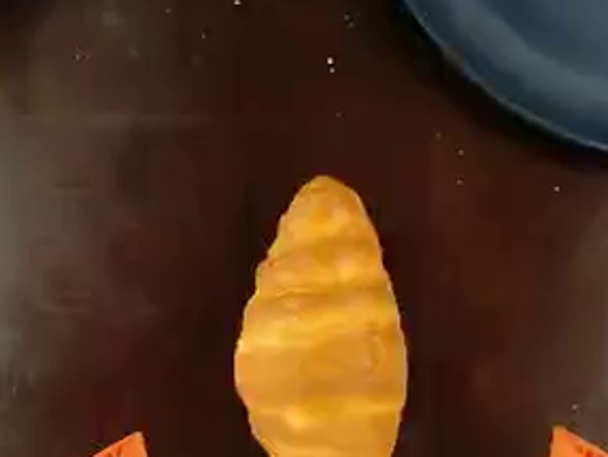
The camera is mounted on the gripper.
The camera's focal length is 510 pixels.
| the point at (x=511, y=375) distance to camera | 8.4 inches |
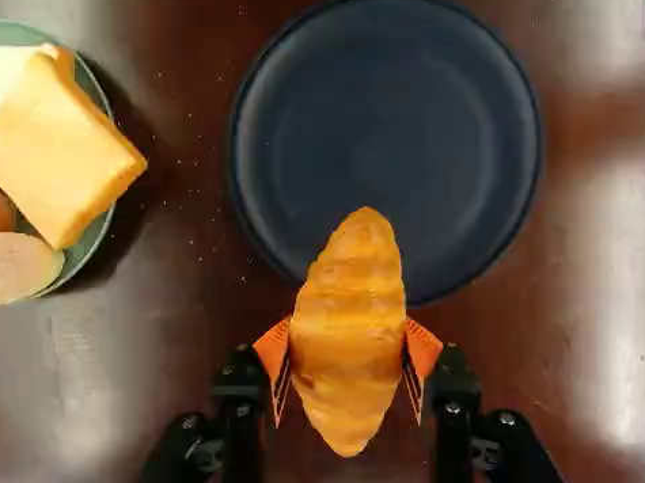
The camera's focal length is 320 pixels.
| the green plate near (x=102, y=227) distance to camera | 12.0 inches |
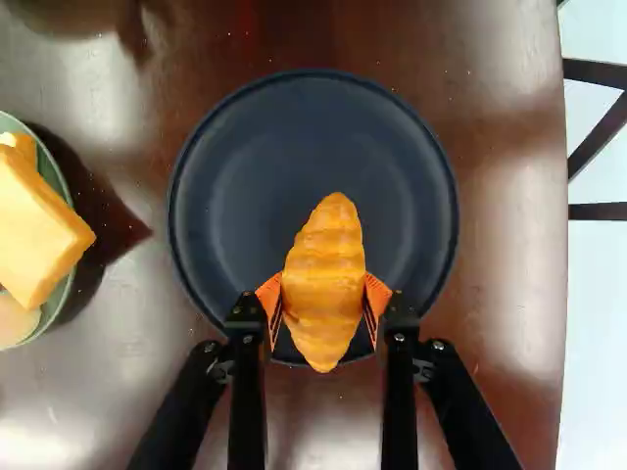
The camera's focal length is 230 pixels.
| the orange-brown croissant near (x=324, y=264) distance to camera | 6.1 inches |
